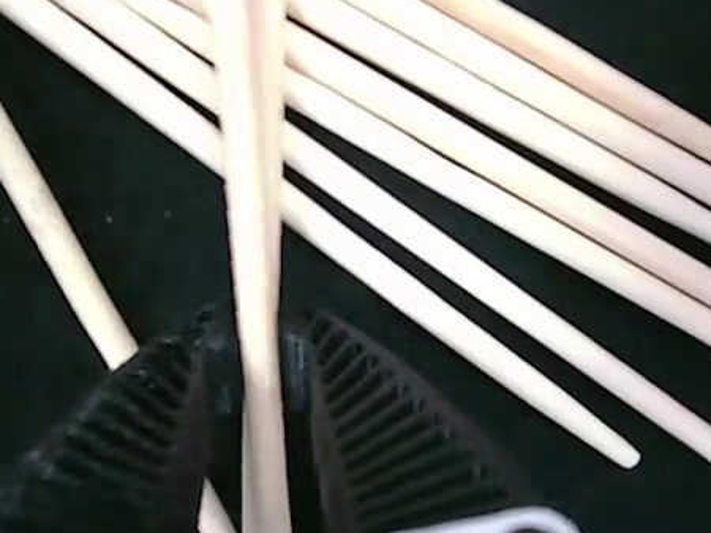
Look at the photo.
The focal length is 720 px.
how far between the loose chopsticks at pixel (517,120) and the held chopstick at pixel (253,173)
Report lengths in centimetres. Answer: 4.6 centimetres.
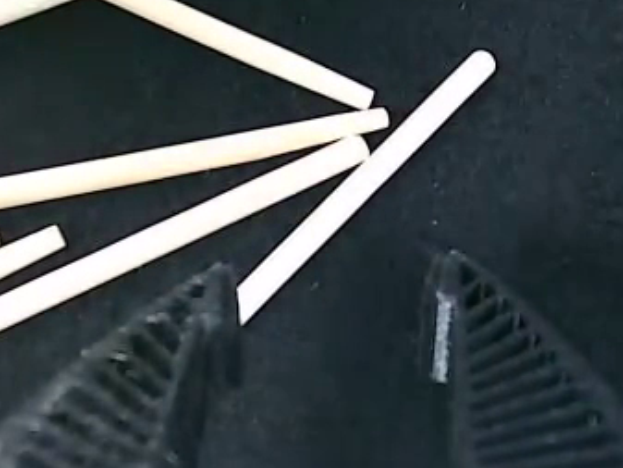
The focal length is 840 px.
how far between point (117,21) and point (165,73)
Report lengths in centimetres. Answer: 1.4 centimetres.
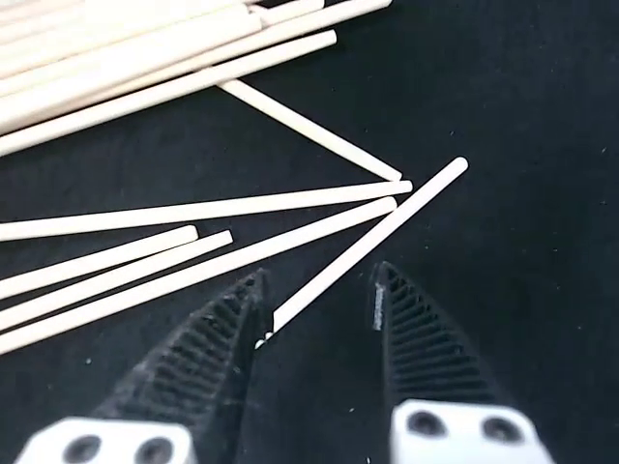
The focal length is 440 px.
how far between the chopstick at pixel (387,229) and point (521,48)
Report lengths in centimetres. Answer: 9.3 centimetres.
